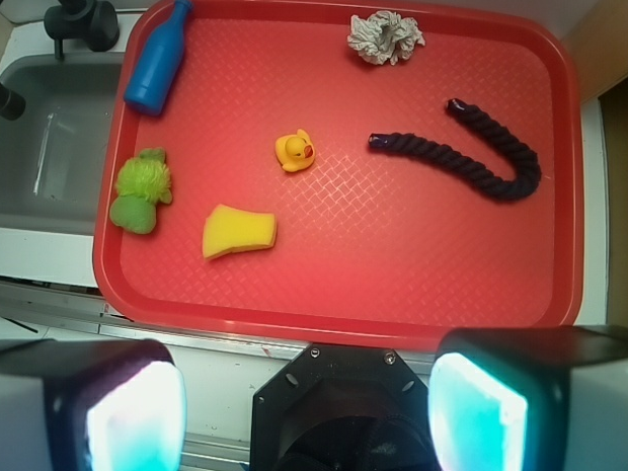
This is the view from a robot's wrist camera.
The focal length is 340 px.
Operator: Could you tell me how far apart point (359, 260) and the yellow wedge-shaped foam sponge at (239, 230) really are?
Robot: About 106 millimetres apart.
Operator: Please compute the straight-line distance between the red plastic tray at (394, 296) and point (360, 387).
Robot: Looks like 82 millimetres.
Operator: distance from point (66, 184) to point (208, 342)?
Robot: I'd say 202 millimetres.
